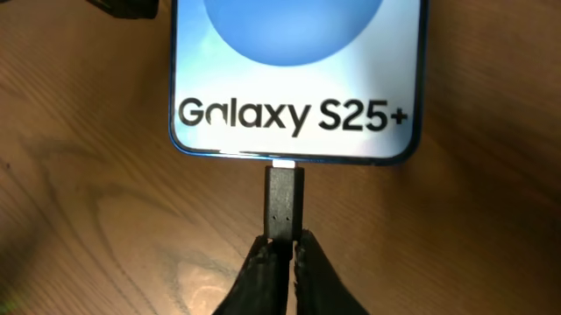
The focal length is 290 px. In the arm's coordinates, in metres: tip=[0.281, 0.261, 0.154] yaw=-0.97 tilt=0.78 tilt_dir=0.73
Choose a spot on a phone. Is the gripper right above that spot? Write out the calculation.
Phone: at (296, 84)
Going straight down, the gripper lands at: (277, 260)
Error right in the picture ≈ 0.010 m
Error up in the picture ≈ 0.044 m
Picture right, in the arm's axes = (cos(yaw), sin(yaw)) = (cos(-0.97), sin(-0.97)) = (0.565, -0.825)
Picture up, in the arm's axes = (-sin(yaw), cos(yaw)) = (0.825, 0.565)
Move = error right × picture right + error up × picture up = 0.010 × (0.565, -0.825) + 0.044 × (0.825, 0.565) = (0.042, 0.017) m
Target = tip + move = (0.281, 0.261) + (0.042, 0.017) = (0.323, 0.278) m
Length of the move = √(0.042² + 0.017²) = 0.045 m
Lined up (within 0.02 m)? 0.045 ≥ 0.02, so no
